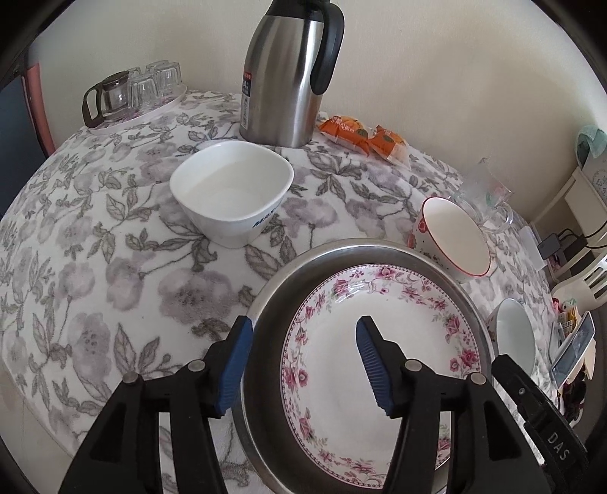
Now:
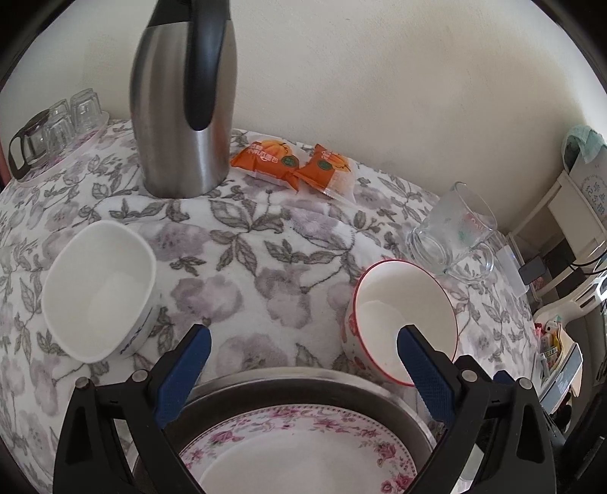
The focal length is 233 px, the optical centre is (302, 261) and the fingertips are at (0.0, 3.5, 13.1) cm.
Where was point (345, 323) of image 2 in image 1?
[414, 234]
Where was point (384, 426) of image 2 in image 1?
[450, 297]
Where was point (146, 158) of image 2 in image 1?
[256, 111]
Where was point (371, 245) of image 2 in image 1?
[423, 198]
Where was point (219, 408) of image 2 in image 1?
[341, 261]
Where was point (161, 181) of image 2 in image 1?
[262, 132]
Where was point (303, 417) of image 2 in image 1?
[396, 282]
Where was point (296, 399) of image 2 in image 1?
[393, 262]
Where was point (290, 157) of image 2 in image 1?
[362, 130]
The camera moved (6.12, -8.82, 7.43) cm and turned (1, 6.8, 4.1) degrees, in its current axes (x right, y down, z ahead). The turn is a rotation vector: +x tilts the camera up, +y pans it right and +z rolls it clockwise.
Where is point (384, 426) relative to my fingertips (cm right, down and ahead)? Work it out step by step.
In image 1: (450, 297)
Lens distortion: too large to triangulate
Depth by eye ≈ 12.7 cm
Right of the camera ≈ 5.7 cm
Down from the camera ≈ 11.6 cm
Offset = (right, down, depth) - fingertips = (5.7, 11.6, 12.7) - (0.0, 3.5, 13.1) = (5.7, 8.1, -0.4) cm
Between the fingers? no
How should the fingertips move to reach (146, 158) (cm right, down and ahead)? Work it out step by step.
In image 1: (256, 111)
Lens distortion: too large to triangulate
Depth by eye ≈ 20.4 cm
Right of the camera ≈ -18.0 cm
Down from the camera ≈ -11.8 cm
Offset = (right, down, depth) - fingertips = (-18.0, -11.8, 20.4) - (0.0, 3.5, 13.1) = (-18.0, -15.3, 7.3) cm
Between the fingers? no
